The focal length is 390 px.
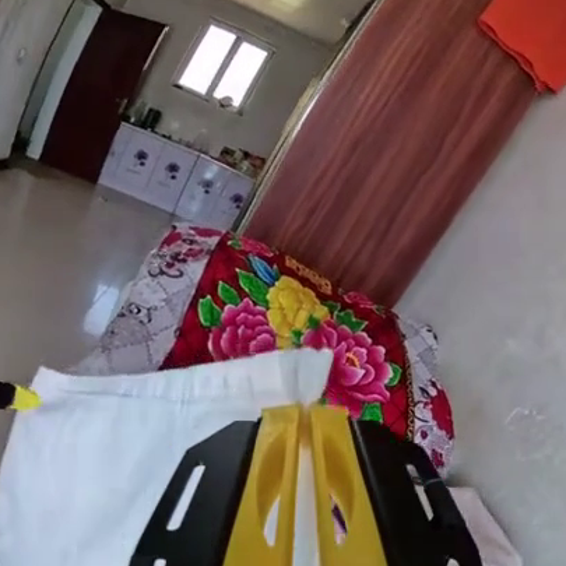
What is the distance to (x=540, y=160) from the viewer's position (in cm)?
146.8

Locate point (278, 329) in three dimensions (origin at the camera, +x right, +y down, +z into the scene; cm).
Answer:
(-1.4, 13.6, 119.0)

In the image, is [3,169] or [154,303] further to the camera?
[3,169]

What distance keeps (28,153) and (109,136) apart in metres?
1.306

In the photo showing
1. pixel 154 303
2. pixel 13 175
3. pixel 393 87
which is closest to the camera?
pixel 154 303

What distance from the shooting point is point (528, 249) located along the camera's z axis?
1337 millimetres

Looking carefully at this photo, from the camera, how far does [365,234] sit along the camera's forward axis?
1776 millimetres

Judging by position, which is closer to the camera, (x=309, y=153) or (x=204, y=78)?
(x=309, y=153)

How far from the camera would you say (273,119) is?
185.50 inches

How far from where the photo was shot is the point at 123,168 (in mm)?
4475

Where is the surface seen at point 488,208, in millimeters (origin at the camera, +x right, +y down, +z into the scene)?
(884, -374, 1644)

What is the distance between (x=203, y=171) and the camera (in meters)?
4.463

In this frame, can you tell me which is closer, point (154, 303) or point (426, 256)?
point (154, 303)

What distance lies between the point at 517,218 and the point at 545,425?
0.855m

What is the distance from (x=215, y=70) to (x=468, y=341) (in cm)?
450.6

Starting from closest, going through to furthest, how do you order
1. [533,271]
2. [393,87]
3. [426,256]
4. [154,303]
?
[154,303] → [533,271] → [393,87] → [426,256]

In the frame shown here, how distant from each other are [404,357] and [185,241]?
0.823m

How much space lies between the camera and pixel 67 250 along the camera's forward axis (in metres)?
3.056

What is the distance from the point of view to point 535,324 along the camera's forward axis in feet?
3.838

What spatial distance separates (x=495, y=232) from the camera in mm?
1543

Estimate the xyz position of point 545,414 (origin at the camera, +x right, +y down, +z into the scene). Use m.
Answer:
(0.793, 0.342, 0.980)

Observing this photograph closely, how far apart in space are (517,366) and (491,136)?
3.618 ft

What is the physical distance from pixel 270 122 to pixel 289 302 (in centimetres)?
397.5
